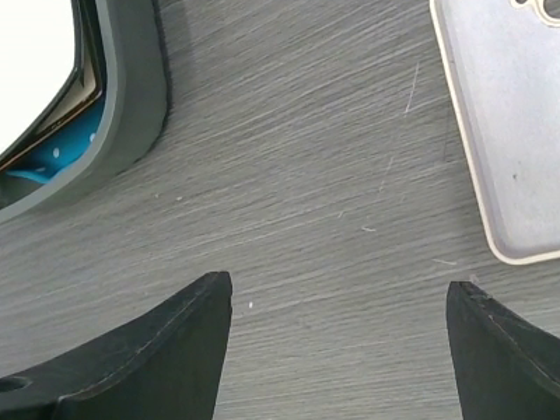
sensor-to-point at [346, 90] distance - 31.4 centimetres
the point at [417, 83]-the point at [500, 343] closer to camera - the point at [500, 343]
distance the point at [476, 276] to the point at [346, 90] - 12.8 centimetres
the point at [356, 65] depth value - 31.1 centimetres
